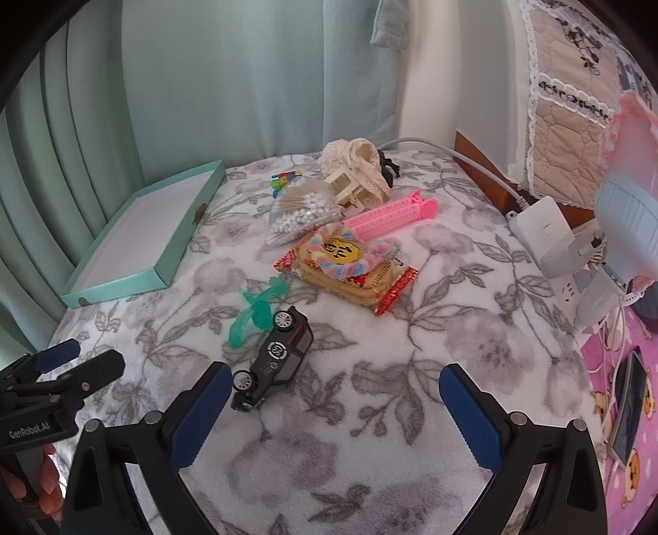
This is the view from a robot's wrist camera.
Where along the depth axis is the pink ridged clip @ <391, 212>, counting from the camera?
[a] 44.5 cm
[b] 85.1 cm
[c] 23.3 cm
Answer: c
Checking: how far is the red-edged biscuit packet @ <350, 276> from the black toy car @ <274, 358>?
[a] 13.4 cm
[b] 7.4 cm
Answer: b
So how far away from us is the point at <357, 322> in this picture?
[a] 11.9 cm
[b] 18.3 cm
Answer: b
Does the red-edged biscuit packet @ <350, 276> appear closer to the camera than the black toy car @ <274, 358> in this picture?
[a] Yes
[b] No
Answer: b
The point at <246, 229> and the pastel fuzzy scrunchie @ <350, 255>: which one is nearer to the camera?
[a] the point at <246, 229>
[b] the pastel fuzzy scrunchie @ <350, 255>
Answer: b
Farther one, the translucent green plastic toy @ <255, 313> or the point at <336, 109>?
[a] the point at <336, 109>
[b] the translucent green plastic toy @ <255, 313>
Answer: a
